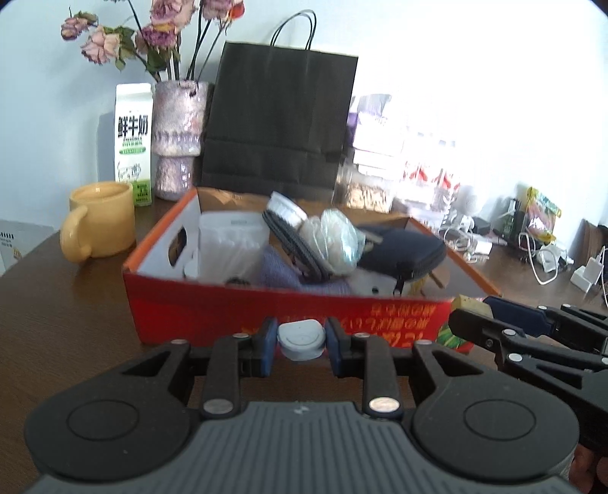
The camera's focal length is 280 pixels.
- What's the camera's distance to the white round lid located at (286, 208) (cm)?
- 25.7 cm
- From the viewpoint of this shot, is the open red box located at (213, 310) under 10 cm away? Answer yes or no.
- No
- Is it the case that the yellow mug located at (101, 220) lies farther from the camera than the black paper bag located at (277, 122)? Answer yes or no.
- No
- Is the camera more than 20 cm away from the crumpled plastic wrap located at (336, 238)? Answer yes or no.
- Yes
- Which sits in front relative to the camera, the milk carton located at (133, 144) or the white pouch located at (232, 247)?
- The white pouch
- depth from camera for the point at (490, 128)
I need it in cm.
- 57.9 cm
